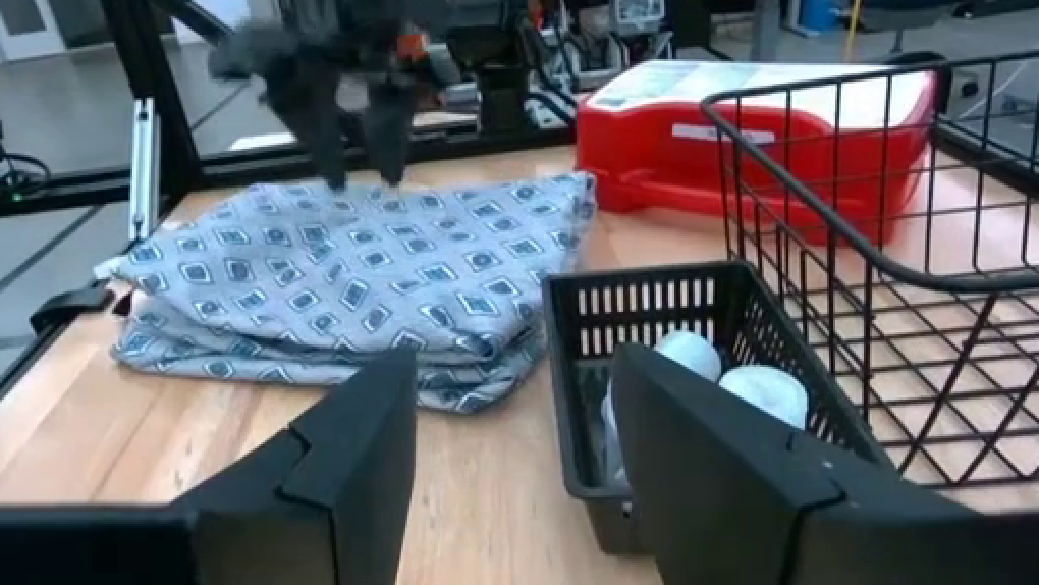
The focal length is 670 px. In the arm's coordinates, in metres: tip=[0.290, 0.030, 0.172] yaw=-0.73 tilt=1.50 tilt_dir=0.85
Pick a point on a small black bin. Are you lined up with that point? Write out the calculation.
Small black bin: at (591, 374)
Going straight down, the gripper lands: below the image
Error right in the image ≈ 0.045 m
Error up in the image ≈ 0.221 m
Image right, in the arm's axes = (cos(yaw), sin(yaw)) = (cos(-0.73), sin(-0.73)) = (0.745, -0.667)
Image up, in the arm's axes = (-sin(yaw), cos(yaw)) = (0.667, 0.745)
Move = error right * image right + error up * image up = 0.045 * (0.745, -0.667) + 0.221 * (0.667, 0.745) = (0.181, 0.135) m
Goal = tip + move = (0.290, 0.030) + (0.181, 0.135) = (0.471, 0.165) m
Distance to move = sqrt(0.181^2 + 0.135^2) = 0.226 m
Lined up (within 0.02 m)? 0.226 >= 0.02, so no
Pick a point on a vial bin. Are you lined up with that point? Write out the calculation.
Vial bin: at (612, 516)
Going straight down, the gripper lands: below the image
Error right in the image ≈ 0.030 m
Error up in the image ≈ 0.100 m
Image right, in the arm's axes = (cos(yaw), sin(yaw)) = (cos(-0.73), sin(-0.73)) = (0.745, -0.667)
Image up, in the arm's axes = (-sin(yaw), cos(yaw)) = (0.667, 0.745)
Move = error right * image right + error up * image up = 0.030 * (0.745, -0.667) + 0.100 * (0.667, 0.745) = (0.089, 0.054) m
Goal = tip + move = (0.290, 0.030) + (0.089, 0.054) = (0.379, 0.084) m
Distance to move = sqrt(0.089^2 + 0.054^2) = 0.104 m
Lined up (within 0.02 m)? 0.104 >= 0.02, so no
